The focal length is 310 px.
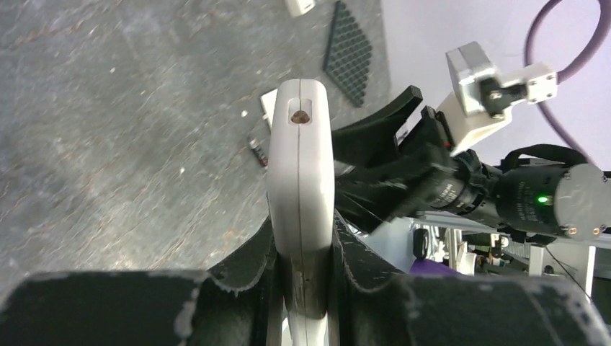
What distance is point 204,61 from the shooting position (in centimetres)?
30.0

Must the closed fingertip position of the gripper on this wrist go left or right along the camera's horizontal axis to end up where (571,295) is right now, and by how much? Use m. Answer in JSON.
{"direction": "right", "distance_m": 0.031}

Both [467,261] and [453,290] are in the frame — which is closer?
[453,290]

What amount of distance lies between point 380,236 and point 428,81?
377 mm

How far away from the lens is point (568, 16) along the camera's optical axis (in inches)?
21.78

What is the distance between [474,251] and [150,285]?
160.8 cm

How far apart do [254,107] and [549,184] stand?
286 mm

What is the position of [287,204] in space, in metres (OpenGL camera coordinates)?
(-0.005, -0.007, -0.074)

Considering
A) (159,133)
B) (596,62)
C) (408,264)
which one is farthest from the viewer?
(408,264)

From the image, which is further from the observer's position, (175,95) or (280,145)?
(175,95)

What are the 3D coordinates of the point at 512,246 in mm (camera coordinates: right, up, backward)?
(812, -296, -1235)

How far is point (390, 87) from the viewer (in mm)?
716

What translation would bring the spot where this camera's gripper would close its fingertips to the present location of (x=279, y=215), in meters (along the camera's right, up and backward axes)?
(-0.005, 0.009, 0.073)

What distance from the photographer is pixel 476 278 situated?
0.112ft

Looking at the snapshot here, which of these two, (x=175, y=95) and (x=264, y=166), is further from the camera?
(x=264, y=166)

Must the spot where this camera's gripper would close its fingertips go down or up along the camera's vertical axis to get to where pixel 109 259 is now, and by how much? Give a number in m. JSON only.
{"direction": "down", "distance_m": 0.047}

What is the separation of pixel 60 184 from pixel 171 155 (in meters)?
0.084

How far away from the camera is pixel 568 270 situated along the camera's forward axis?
2.755ft

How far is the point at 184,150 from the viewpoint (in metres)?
0.286

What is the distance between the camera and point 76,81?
0.702 ft

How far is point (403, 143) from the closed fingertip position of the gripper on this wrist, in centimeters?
17.3

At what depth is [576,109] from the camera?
0.604 metres

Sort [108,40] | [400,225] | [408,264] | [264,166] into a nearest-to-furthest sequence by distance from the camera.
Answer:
[108,40], [264,166], [400,225], [408,264]

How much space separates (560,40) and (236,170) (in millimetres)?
642

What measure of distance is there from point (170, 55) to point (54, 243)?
0.171 metres

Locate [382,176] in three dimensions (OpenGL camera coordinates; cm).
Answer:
(5.7, -0.2, -24.5)

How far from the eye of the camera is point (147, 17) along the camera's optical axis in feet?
0.826
